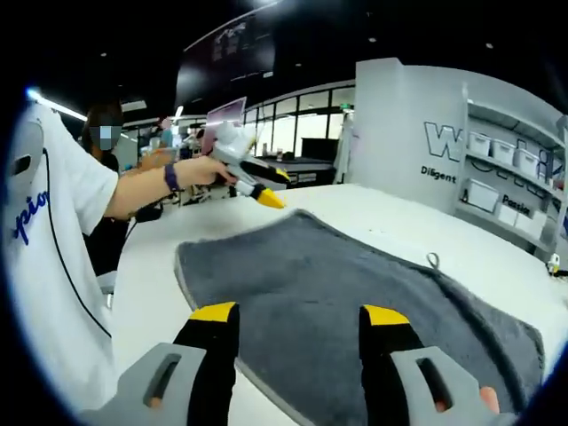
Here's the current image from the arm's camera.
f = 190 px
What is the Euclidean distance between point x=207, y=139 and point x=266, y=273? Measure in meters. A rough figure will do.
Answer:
Looks like 0.74 metres.
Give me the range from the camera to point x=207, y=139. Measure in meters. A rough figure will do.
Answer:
Approximately 0.74 metres.
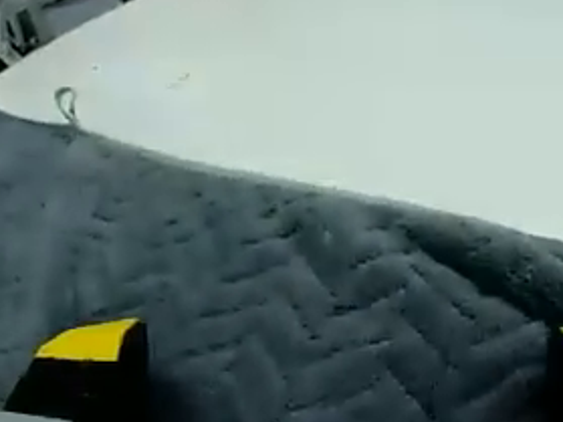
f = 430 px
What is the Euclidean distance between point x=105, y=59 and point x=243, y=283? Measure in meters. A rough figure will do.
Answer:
Looks like 0.51 metres.
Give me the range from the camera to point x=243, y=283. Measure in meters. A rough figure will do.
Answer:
Approximately 0.16 metres.
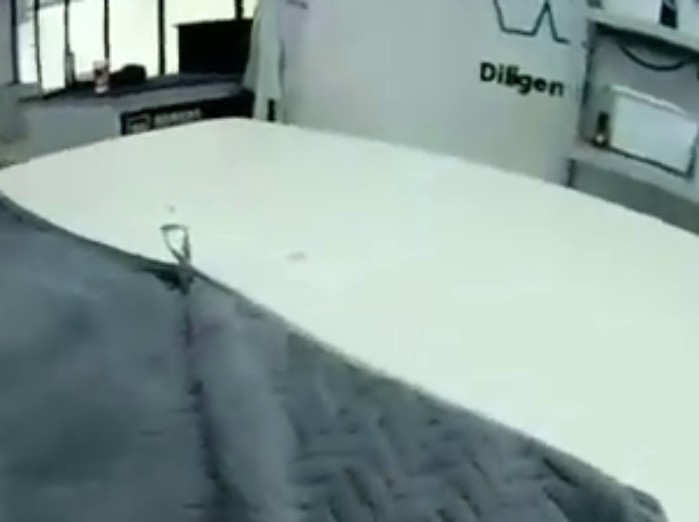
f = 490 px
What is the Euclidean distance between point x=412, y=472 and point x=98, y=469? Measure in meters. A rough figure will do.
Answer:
Looks like 0.15 metres.
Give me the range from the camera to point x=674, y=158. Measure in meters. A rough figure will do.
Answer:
Approximately 1.71 metres.
